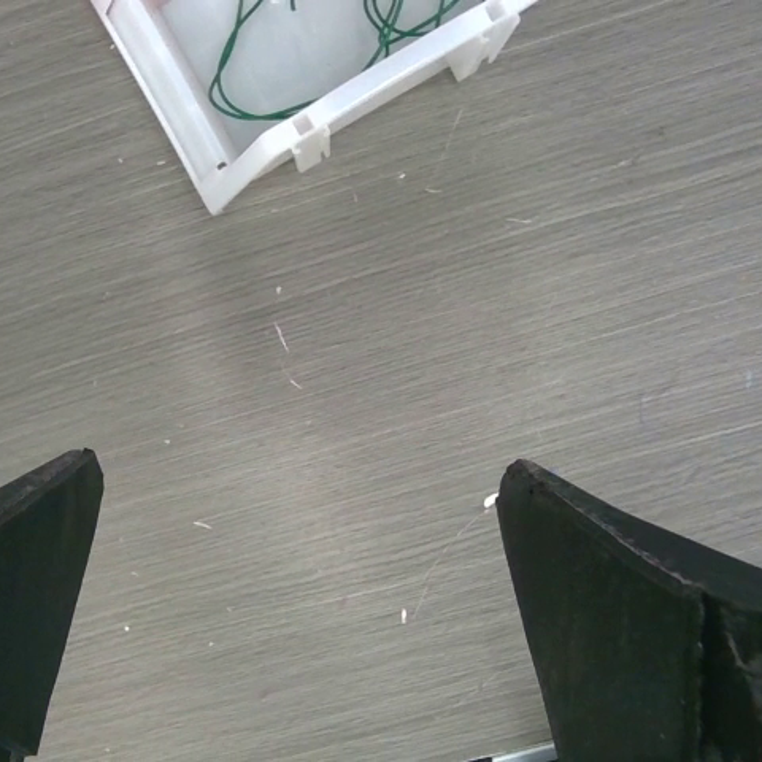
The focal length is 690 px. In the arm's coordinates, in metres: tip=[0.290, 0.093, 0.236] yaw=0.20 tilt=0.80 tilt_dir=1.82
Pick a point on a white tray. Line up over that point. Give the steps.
White tray: pixel (300, 54)
Spot straight below the gripper: (324, 390)
Offset right in the image: about -0.011 m
Offset up in the image: about 0.173 m
Image right, in the arm's axes = (cos(yaw), sin(yaw)) = (cos(0.20), sin(0.20)) = (0.980, 0.199)
Image up, in the arm's axes = (-sin(yaw), cos(yaw)) = (-0.199, 0.980)
Move = offset right * image right + offset up * image up = -0.011 * (0.980, 0.199) + 0.173 * (-0.199, 0.980) = (-0.045, 0.167) m
Goal = tip + move = (0.290, 0.093) + (-0.045, 0.167) = (0.245, 0.260) m
Length of the move = sqrt((-0.045)^2 + 0.167^2) = 0.173 m
Lined up to begin with (within 0.02 m)? 0.173 >= 0.02, so no
